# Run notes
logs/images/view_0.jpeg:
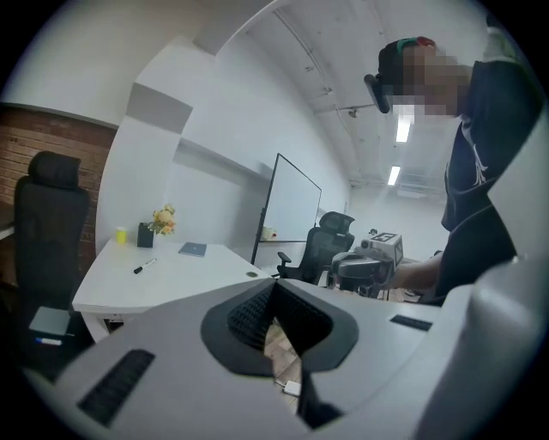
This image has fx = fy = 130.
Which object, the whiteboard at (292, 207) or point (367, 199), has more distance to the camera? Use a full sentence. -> Between the whiteboard at (292, 207) and point (367, 199), the more distant from the lens is point (367, 199).
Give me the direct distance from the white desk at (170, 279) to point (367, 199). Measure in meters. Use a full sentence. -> The distance of the white desk at (170, 279) from point (367, 199) is about 6.14 m.
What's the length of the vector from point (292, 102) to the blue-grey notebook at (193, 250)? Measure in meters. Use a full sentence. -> A straight line from point (292, 102) to the blue-grey notebook at (193, 250) would be 2.20 m long.
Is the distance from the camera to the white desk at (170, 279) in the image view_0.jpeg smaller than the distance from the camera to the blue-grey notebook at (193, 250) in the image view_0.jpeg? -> Yes
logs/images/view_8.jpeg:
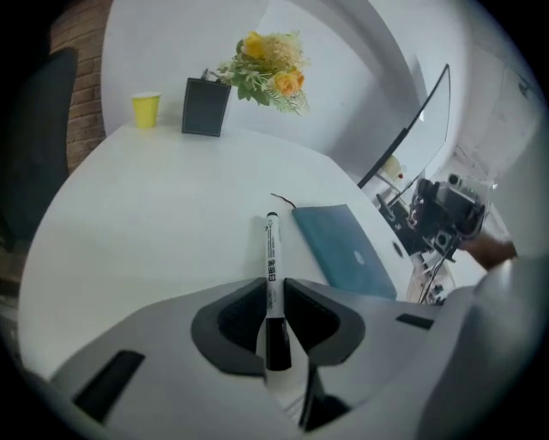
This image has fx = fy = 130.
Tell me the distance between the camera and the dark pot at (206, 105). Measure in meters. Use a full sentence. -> Along the camera's viewing axis, the dark pot at (206, 105) is 0.20 m out.
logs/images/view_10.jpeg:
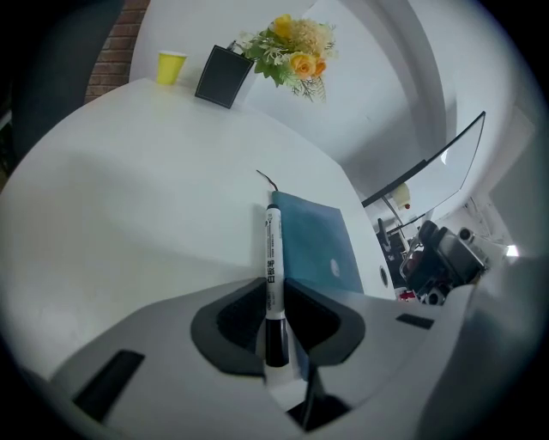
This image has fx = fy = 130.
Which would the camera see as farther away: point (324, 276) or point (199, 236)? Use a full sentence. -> Of point (324, 276) and point (199, 236), the one farther from the camera is point (324, 276).
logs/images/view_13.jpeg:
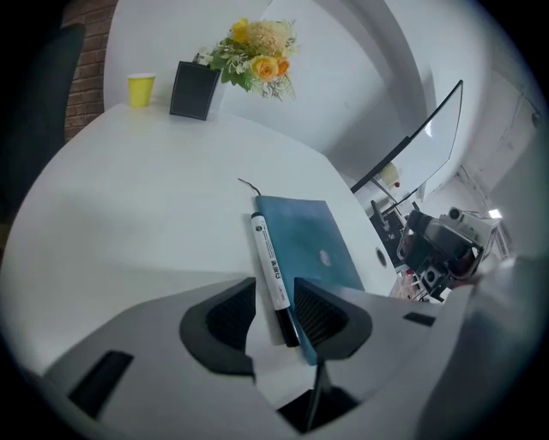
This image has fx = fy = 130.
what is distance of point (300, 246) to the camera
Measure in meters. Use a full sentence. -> The depth at point (300, 246) is 0.16 m.
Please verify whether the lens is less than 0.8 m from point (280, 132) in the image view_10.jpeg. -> Yes
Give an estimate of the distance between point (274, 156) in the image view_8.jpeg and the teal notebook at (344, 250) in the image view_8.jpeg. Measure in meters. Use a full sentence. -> Between point (274, 156) in the image view_8.jpeg and the teal notebook at (344, 250) in the image view_8.jpeg, the distance is 0.27 m.
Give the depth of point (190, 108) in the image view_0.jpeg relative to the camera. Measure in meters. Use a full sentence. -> From where the picture was taken, point (190, 108) in the image view_0.jpeg is about 0.56 m away.
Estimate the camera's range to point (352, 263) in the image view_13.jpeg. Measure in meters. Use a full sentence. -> Looking through the camera, point (352, 263) in the image view_13.jpeg is about 0.20 m away.
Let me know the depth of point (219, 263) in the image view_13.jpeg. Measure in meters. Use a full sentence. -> Seen from the camera, point (219, 263) in the image view_13.jpeg lies at a depth of 0.12 m.
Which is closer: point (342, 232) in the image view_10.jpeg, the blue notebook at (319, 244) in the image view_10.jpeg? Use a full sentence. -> Checking point (342, 232) in the image view_10.jpeg against the blue notebook at (319, 244) in the image view_10.jpeg, the one with less depth is the blue notebook at (319, 244) in the image view_10.jpeg.
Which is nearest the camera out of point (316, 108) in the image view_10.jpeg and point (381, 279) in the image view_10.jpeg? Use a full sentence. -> Out of point (316, 108) in the image view_10.jpeg and point (381, 279) in the image view_10.jpeg, closest to the camera is point (381, 279) in the image view_10.jpeg.
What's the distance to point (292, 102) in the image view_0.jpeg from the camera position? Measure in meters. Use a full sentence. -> The camera sees point (292, 102) in the image view_0.jpeg at a depth of 1.50 m.
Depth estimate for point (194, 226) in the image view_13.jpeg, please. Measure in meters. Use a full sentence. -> Relative to the camera, point (194, 226) in the image view_13.jpeg sits at a depth of 0.12 m.
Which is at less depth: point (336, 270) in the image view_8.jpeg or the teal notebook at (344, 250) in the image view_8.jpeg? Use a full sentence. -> Of the two, point (336, 270) in the image view_8.jpeg and the teal notebook at (344, 250) in the image view_8.jpeg, the one nearest the camera is point (336, 270) in the image view_8.jpeg.
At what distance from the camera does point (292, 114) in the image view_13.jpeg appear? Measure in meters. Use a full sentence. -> The camera is separated from point (292, 114) in the image view_13.jpeg by 0.55 m.
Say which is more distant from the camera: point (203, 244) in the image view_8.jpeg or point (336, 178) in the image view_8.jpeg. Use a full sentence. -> Looking at point (203, 244) in the image view_8.jpeg and point (336, 178) in the image view_8.jpeg, the one further back is point (336, 178) in the image view_8.jpeg.
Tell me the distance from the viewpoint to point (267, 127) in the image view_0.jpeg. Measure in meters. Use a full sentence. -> Relative to the camera, point (267, 127) in the image view_0.jpeg sits at a depth of 1.27 m.
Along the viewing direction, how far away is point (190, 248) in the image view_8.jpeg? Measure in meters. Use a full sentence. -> Point (190, 248) in the image view_8.jpeg has a depth from the camera of 0.11 m.
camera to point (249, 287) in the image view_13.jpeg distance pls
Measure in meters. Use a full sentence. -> Judging by eye, point (249, 287) in the image view_13.jpeg is 0.10 m from the camera.
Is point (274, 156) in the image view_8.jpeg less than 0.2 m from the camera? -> No
